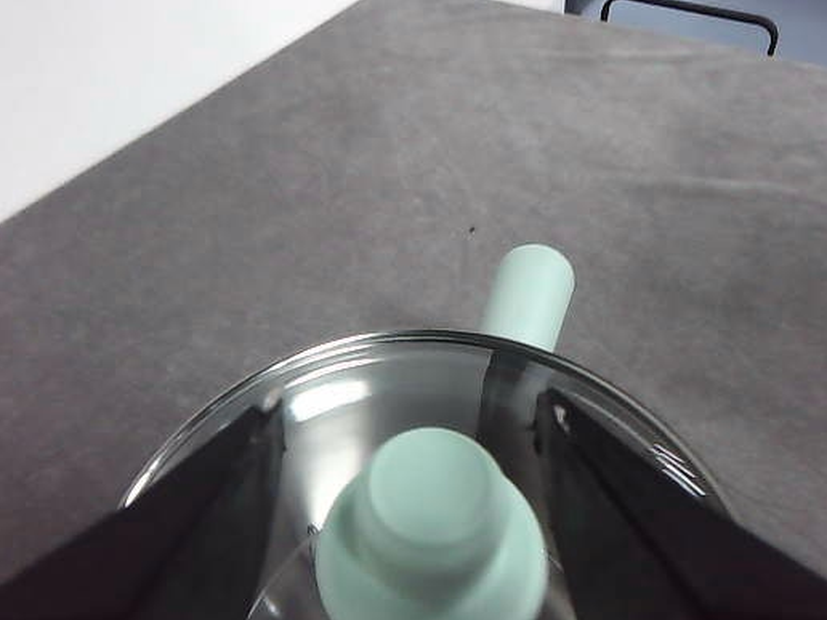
Q1. lateral delta fingertips to the lid at (430, 523)
A rough figure will do.
A1. 3 mm to the right

Q2. Is the lid at (430, 523) higher or lower than the gripper's aim point in the wrist camera, and by what distance? A rough figure will do.
A2. 29 mm down

Q3. How much does the wrist need to advance for the fingertips to be even with the lid at (430, 523)? A rough figure will do.
A3. 7 mm

